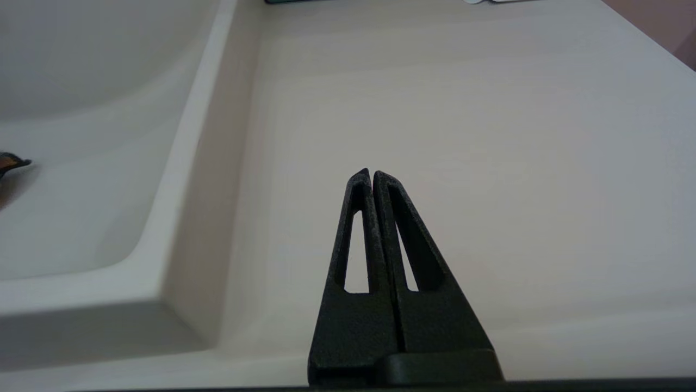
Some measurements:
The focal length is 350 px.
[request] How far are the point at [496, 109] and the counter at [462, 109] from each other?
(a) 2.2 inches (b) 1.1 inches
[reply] b
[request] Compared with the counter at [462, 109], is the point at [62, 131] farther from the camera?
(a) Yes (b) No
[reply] a
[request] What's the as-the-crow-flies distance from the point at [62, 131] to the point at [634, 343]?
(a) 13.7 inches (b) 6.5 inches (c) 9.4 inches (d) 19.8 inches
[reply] d
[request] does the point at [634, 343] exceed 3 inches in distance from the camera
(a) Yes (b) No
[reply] a
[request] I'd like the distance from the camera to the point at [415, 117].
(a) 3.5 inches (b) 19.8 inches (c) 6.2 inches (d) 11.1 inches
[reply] d
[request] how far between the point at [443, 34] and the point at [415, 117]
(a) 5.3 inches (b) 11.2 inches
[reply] a
